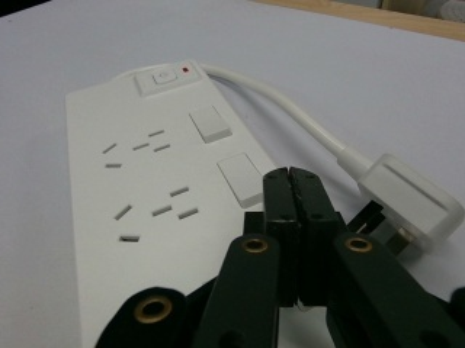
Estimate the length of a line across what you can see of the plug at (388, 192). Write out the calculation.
True size ≈ 5.2 cm
Edge pixels: (339, 157), (448, 234)
Size in pixels = sqrt((448 - 339)^2 + (234 - 157)^2) = 133 px
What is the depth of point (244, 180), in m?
0.130
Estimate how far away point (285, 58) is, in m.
0.256
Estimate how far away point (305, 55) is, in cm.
25.8
